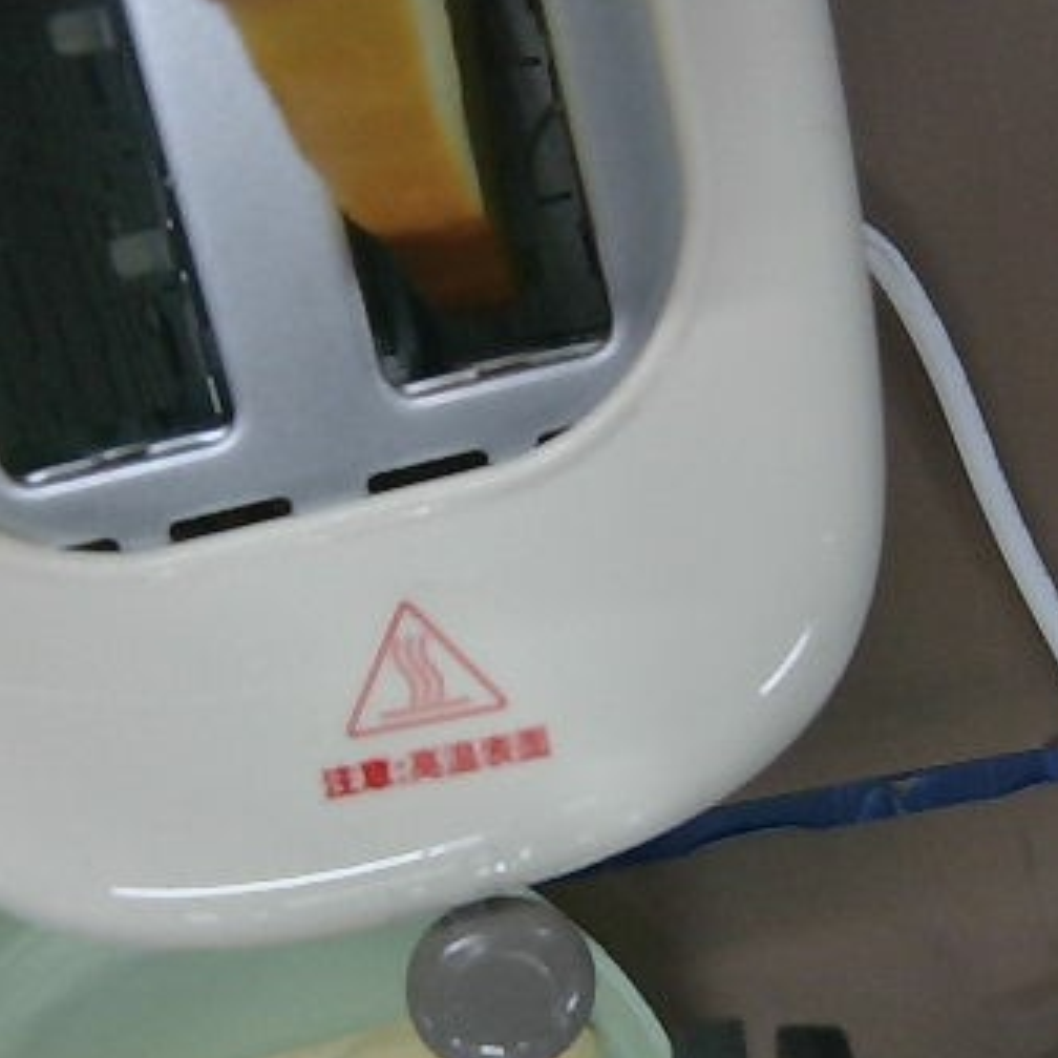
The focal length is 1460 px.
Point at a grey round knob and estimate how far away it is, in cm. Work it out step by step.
Pixel: (499, 984)
Endpoints: (407, 985), (593, 985)
Span in pixels = 593 - 407 = 186 px
True span ≈ 2.4 cm
Depth = focal length · true span / span in pixels = 1460 · 2.4 / 186 = 18.8 cm
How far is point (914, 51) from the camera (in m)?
0.306
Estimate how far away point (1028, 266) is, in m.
0.315
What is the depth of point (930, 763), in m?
0.332
